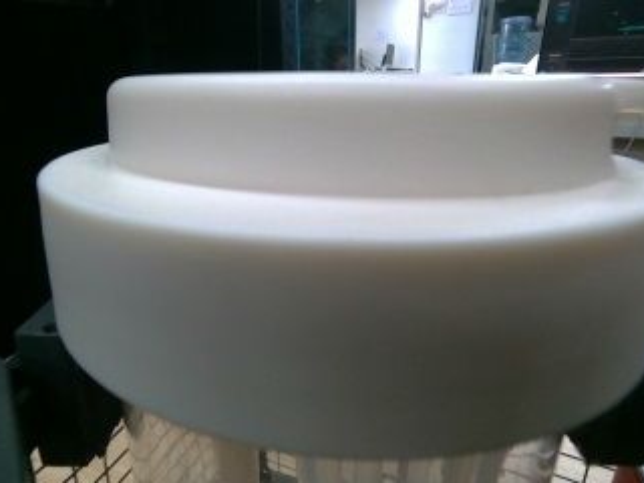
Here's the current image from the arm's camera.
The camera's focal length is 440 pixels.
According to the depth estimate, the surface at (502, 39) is 4.1 m from the camera.
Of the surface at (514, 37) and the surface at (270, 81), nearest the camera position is the surface at (270, 81).
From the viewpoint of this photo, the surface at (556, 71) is 1.5 m away.
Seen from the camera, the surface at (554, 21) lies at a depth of 1.5 m.
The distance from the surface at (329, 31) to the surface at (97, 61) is 0.8 m.
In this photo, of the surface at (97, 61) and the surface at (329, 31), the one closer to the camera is the surface at (97, 61).
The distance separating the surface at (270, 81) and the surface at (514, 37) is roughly 4.7 m.
